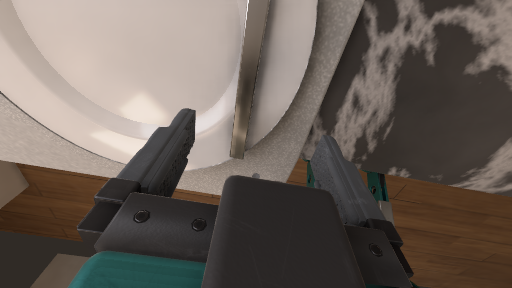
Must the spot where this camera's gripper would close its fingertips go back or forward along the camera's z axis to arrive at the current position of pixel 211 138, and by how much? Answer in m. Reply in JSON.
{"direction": "forward", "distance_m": 0.047}

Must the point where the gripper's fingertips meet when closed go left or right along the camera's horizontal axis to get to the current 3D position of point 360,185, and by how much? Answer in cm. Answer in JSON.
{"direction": "right", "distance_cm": 5.7}

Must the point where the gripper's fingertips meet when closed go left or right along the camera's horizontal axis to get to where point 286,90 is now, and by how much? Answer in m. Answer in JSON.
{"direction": "right", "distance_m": 0.025}

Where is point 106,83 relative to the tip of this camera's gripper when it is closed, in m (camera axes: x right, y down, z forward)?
(-0.137, -0.050, 0.026)

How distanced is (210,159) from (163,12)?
13.5 centimetres

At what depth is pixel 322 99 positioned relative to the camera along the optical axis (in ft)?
0.634

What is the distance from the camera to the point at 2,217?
5.383 feet

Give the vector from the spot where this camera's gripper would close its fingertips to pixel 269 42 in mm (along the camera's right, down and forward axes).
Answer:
(9, -72, -5)

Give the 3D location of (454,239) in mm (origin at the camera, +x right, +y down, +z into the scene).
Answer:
(1577, 759, 1614)

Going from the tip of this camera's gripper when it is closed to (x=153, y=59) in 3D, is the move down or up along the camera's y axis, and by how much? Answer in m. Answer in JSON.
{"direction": "up", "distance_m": 0.066}

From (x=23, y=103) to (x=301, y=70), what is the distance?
9.98 inches

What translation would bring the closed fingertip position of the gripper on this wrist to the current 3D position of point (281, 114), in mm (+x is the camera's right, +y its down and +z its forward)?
(22, -22, 28)

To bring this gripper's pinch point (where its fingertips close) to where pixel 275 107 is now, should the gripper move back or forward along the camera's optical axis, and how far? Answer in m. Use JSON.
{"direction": "forward", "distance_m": 0.024}

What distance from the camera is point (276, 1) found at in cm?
13.9

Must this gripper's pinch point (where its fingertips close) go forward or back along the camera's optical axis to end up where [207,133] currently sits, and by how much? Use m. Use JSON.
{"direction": "forward", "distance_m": 0.044}

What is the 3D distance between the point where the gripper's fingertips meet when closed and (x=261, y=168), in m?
0.098

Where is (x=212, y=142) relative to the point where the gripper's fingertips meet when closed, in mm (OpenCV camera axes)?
(-45, 3, 49)

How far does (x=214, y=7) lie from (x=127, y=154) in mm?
171

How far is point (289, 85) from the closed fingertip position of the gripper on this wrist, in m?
0.053

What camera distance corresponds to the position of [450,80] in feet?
0.612
